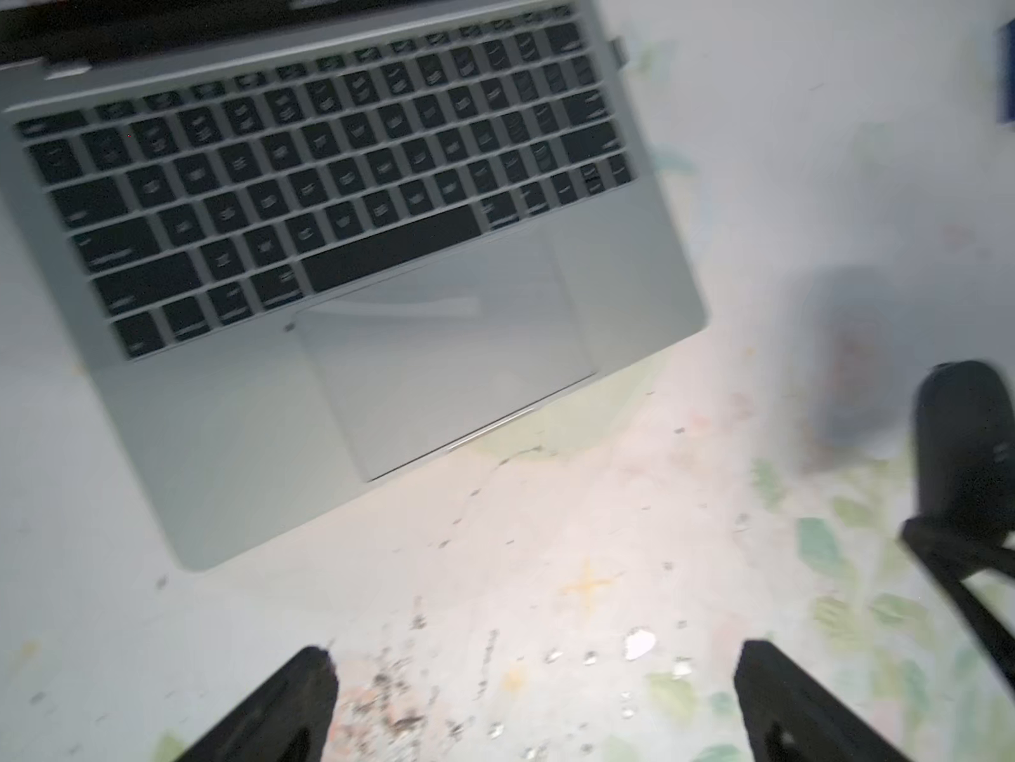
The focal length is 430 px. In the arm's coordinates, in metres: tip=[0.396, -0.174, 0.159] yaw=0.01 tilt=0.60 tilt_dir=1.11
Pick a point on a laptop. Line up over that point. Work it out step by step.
Laptop: pixel (335, 210)
Where the gripper would land: (457, 522)
Gap right in the image ≈ -0.063 m
Gap up in the image ≈ 0.151 m
Image right, in the arm's axes = (cos(yaw), sin(yaw)) = (cos(0.01), sin(0.01)) = (1.000, 0.010)
Image up, in the arm's axes = (-sin(yaw), cos(yaw)) = (-0.010, 1.000)
Move = gap right × image right + gap up × image up = -0.063 × (1.000, 0.010) + 0.151 × (-0.010, 1.000) = (-0.065, 0.150) m
Goal = tip + move = (0.396, -0.174) + (-0.065, 0.150) = (0.331, -0.024) m
Distance to move = √((-0.065)² + 0.150²) = 0.163 m
Lined up before the move (within 0.02 m)? 0.163 ≥ 0.02, so no
